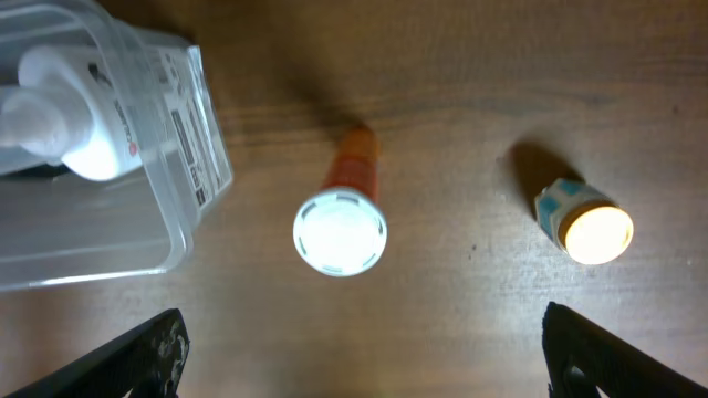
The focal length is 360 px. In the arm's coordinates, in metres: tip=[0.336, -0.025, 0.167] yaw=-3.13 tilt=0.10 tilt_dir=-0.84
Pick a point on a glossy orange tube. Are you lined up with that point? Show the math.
Glossy orange tube: at (355, 165)
Spot straight below the gripper: (358, 255)
Offset right in the image ≈ -0.005 m
Offset up in the image ≈ 0.021 m
Image right, in the arm's axes = (cos(yaw), sin(yaw)) = (cos(-3.13), sin(-3.13)) = (-1.000, -0.012)
Image up, in the arm's axes = (-sin(yaw), cos(yaw)) = (0.012, -1.000)
Move = offset right · image right + offset up · image up = -0.005 · (-1.000, -0.012) + 0.021 · (0.012, -1.000) = (0.005, -0.021) m
New position = tip + move = (0.336, -0.025) + (0.005, -0.021) = (0.341, -0.046) m
Length of the move = √(0.005² + (-0.021)²) = 0.022 m
Lined up (within 0.02 m)? 0.022 ≥ 0.02, so no
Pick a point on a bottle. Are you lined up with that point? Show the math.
Bottle: at (62, 115)
Spot straight below the gripper: (358, 255)
Offset right in the image ≈ -0.123 m
Offset up in the image ≈ 0.046 m
Image right, in the arm's axes = (cos(yaw), sin(yaw)) = (cos(-3.13), sin(-3.13)) = (-1.000, -0.012)
Image up, in the arm's axes = (-sin(yaw), cos(yaw)) = (0.012, -1.000)
Move = offset right · image right + offset up · image up = -0.123 · (-1.000, -0.012) + 0.046 · (0.012, -1.000) = (0.124, -0.045) m
New position = tip + move = (0.336, -0.025) + (0.124, -0.045) = (0.460, -0.070) m
Length of the move = √(0.124² + (-0.045)²) = 0.132 m
Lined up (within 0.02 m)? 0.132 ≥ 0.02, so no
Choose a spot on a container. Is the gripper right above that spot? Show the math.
Container: at (586, 224)
Spot straight below the gripper: (358, 255)
Offset right in the image ≈ 0.132 m
Offset up in the image ≈ -0.024 m, after correcting for the viewing angle (in raw pixels, the point is above the landing spot)
Image right, in the arm's axes = (cos(yaw), sin(yaw)) = (cos(-3.13), sin(-3.13)) = (-1.000, -0.012)
Image up, in the arm's axes = (-sin(yaw), cos(yaw)) = (0.012, -1.000)
Move = offset right · image right + offset up · image up = 0.132 · (-1.000, -0.012) + (-0.024) · (0.012, -1.000) = (-0.132, 0.022) m
New position = tip + move = (0.336, -0.025) + (-0.132, 0.022) = (0.204, -0.003) m
Length of the move = √((-0.132)² + 0.022²) = 0.134 m
Lined up (within 0.02 m)? 0.134 ≥ 0.02, so no
